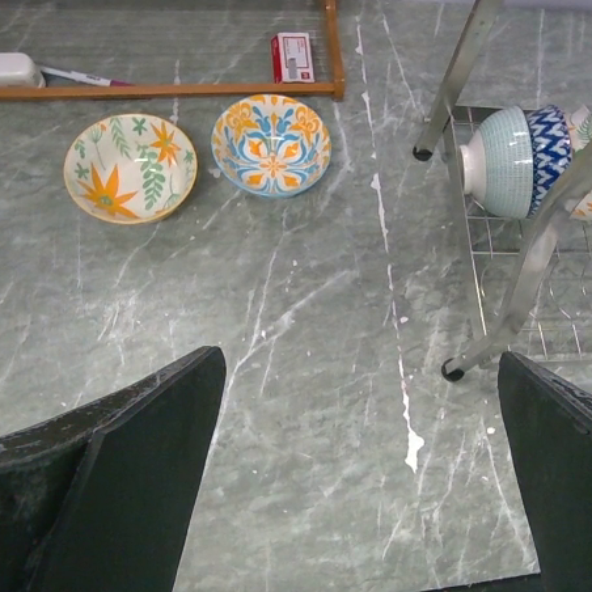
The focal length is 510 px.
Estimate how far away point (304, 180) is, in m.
0.555
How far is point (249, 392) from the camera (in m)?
0.492
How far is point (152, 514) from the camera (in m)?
0.104
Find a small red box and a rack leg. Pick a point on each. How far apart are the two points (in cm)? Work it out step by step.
Small red box: pixel (291, 47), depth: about 59.8 cm
Rack leg: pixel (474, 37), depth: about 45.4 cm
Gap in the image plane: about 19.4 cm
Depth gap = 59.8 - 45.4 = 14.4 cm
Straight-line distance = sqrt(gap in the image plane^2 + depth gap^2) = sqrt(19.4^2 + 14.4^2) = 24.2 cm
